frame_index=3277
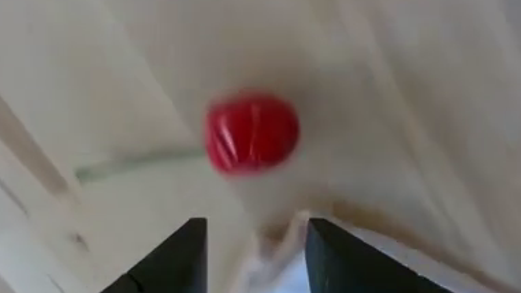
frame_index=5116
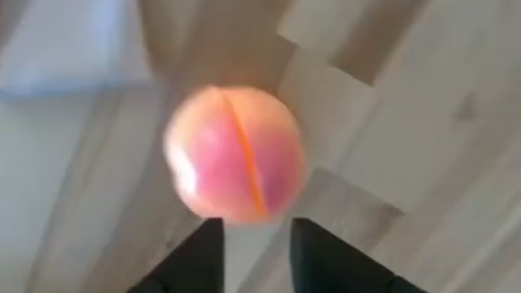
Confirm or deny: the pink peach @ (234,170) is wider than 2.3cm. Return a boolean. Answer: true
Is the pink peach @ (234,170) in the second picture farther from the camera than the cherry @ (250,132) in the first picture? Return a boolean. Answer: true
